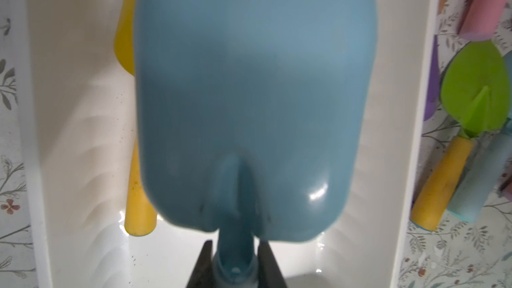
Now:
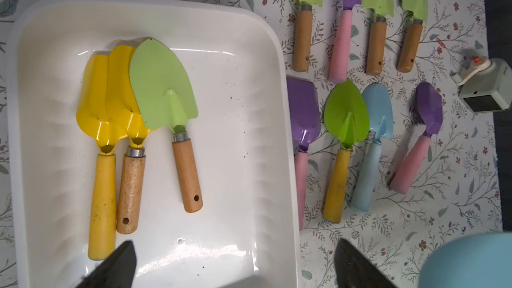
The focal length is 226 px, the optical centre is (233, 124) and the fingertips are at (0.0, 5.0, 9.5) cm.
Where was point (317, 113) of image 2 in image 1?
[439, 82]
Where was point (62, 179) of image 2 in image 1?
[95, 129]
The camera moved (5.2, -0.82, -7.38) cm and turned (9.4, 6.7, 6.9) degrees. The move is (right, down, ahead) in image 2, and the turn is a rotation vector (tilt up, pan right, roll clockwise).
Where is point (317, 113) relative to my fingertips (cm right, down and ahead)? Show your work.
Match in image 1: (439, 82)
Lens distortion: small
Without the rotation = (439, 82) rotated by (-9.4, -6.7, -6.9) degrees = (388, 101)
Disparity in x = 388 - 317 = 71 px
Pixels from centre = 388 - 233 = 155 px
Depth = (focal length * move right - pixels from centre * move ahead) / disparity = (226 * 5.2 - 155 * (-7.38)) / 71 = (1175.2 - (-1143.9)) / 71 = 2319.1 / 71 = 32.7 cm
Right of the camera ~ 12.1 cm
Down from the camera ~ -1.4 cm
Offset = (right, down, depth) - fingertips = (12.1, -1.4, 32.7) - (0.0, 5.0, 9.5) = (12.1, -6.4, 23.2) cm
Would the fingertips close on that exact spot? no
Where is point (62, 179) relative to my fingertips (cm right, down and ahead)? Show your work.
Match in image 1: (95, 129)
Lens distortion: small, but non-square pixels can throw off triangulation
Depth by eye ~ 22.6 cm
Right of the camera ~ -17.2 cm
Down from the camera ~ 5.2 cm
Offset = (right, down, depth) - fingertips = (-17.2, 5.2, 22.6) - (0.0, 5.0, 9.5) = (-17.2, 0.2, 13.1) cm
Would the fingertips close on that exact spot? no
